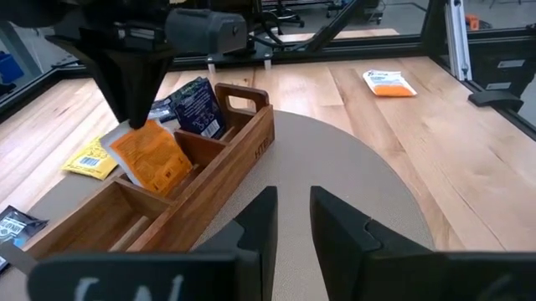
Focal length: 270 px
Operator: Would the orange packet at pixel x=144, y=149 be right of centre in a horizontally flipped copy of this image?
A: yes B: no
Robot: A
Operator: Which side of the frame, right or left, is free of the orange packet at pixel x=144, y=149?
A: left B: right
Robot: B
Operator: If the image gets a direction arrow showing which way the gripper must move to reach the dark blue packet at pixel x=194, y=105, does it point left or right?
A: left B: right
Robot: A
